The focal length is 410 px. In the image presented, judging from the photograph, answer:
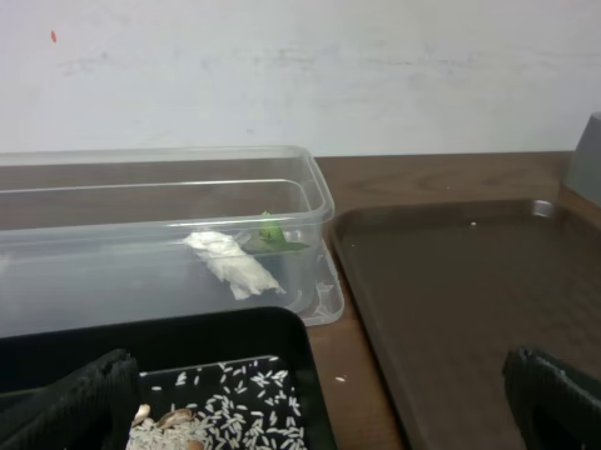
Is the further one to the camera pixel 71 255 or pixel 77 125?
pixel 77 125

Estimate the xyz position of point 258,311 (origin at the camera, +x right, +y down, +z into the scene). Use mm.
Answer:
(-28, 59, 277)

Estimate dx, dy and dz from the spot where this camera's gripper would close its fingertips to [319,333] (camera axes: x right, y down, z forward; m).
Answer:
(0.012, 0.051, 0.224)

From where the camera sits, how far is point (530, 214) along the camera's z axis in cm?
47.7

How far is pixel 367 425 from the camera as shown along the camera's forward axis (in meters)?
0.25

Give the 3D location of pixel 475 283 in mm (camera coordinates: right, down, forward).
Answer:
(163, 54, 371)

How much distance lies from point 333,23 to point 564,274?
405mm

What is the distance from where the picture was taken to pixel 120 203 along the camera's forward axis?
380 mm

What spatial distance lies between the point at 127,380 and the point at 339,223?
353 mm

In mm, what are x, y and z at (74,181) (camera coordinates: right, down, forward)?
(-198, -38, 365)

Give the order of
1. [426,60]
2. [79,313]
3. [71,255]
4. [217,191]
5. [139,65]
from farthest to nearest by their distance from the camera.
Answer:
1. [426,60]
2. [139,65]
3. [217,191]
4. [79,313]
5. [71,255]

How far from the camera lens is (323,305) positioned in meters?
0.34

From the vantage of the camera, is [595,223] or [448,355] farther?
[595,223]

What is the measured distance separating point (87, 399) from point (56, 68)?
0.56 meters

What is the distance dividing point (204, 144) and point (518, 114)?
0.49 meters

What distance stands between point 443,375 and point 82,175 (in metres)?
0.34

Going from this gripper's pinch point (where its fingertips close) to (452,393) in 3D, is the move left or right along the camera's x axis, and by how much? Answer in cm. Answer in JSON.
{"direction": "right", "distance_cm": 10.0}

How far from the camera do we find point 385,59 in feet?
1.83

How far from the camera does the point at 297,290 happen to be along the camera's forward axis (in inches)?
12.64

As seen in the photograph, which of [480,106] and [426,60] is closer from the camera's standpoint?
[426,60]

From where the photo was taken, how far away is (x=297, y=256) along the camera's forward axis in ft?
0.98

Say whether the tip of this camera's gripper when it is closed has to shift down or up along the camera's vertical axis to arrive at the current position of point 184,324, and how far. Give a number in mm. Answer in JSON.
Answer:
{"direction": "down", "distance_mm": 32}

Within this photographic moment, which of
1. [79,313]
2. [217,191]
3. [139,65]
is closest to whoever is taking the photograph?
[79,313]

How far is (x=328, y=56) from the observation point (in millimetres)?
547

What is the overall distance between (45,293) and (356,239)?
275 mm

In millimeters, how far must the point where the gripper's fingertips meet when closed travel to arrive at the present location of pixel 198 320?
193

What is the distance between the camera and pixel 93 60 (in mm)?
514
